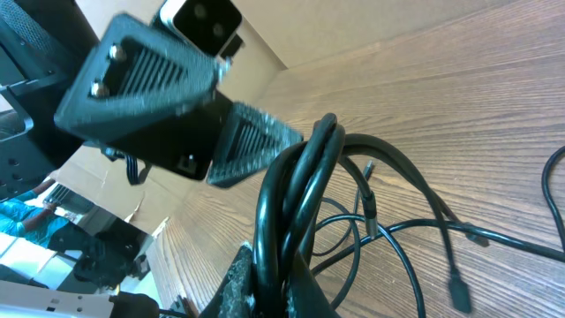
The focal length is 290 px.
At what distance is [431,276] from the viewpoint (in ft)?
0.996

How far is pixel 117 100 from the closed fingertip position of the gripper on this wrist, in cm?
10.1

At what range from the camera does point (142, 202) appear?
0.912m

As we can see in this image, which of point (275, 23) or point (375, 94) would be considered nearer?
point (375, 94)

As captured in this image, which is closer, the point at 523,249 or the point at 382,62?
the point at 523,249

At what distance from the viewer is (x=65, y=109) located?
0.134 metres

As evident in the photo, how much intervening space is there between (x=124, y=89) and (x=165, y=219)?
0.899 metres

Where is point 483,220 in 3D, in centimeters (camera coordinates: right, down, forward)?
(21.7, 6.7, 30.3)

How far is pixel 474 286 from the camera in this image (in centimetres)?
27.2

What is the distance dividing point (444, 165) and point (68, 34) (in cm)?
41.6

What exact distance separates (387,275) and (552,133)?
23.8cm

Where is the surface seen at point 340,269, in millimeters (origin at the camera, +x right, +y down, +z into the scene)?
(81, 152, 386)

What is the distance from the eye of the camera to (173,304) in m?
0.579

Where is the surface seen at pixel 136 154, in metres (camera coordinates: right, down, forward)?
(-0.085, -0.002, 0.168)

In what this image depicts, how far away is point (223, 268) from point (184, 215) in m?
0.355

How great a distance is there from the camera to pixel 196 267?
0.640m

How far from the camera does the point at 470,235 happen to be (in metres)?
0.302

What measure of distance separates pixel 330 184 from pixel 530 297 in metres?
0.301

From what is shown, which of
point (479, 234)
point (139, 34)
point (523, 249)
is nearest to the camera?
point (139, 34)

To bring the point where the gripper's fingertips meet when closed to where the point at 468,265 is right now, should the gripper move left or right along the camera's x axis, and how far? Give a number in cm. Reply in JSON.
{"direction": "right", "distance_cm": 19.0}

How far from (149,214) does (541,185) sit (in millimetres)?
949

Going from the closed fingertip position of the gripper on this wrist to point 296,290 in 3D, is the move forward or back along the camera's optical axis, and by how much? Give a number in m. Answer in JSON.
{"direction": "back", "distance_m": 0.028}

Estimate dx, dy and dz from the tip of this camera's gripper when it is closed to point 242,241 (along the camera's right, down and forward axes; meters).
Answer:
(-0.077, 0.136, 0.488)

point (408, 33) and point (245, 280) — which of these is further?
point (408, 33)

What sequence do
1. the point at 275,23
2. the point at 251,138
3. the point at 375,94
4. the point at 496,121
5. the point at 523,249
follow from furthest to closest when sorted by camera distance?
the point at 275,23
the point at 375,94
the point at 496,121
the point at 523,249
the point at 251,138

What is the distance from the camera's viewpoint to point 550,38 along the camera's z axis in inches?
15.12

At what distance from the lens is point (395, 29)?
67.0 cm
